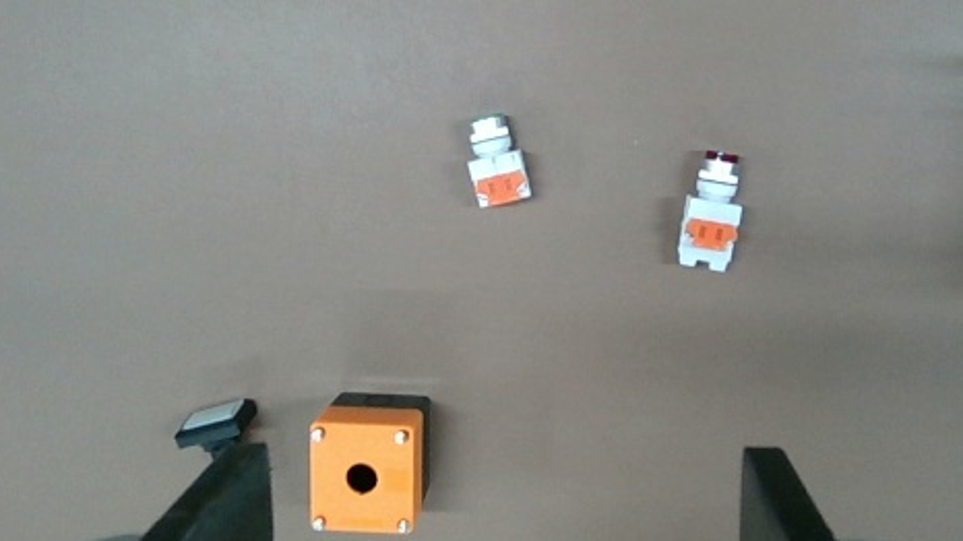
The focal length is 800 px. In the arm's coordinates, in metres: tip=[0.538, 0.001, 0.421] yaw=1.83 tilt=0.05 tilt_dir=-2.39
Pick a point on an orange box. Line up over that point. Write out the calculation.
Orange box: pixel (368, 440)
Spot straight below the gripper: (557, 249)
Error right in the image ≈ -0.130 m
Error up in the image ≈ -0.123 m
Image right, in the arm's axes = (cos(yaw), sin(yaw)) = (cos(1.83), sin(1.83)) = (-0.256, 0.967)
Image up, in the arm's axes = (-sin(yaw), cos(yaw)) = (-0.967, -0.256)
Move = error right × image right + error up × image up = -0.130 × (-0.256, 0.967) + (-0.123) × (-0.967, -0.256) = (0.152, -0.094) m
Goal = tip + move = (0.538, 0.001) + (0.152, -0.094) = (0.690, -0.093) m
Length of the move = √(0.152² + (-0.094)²) = 0.179 m
Already lined up (within 0.02 m)? 0.179 ≥ 0.02, so no
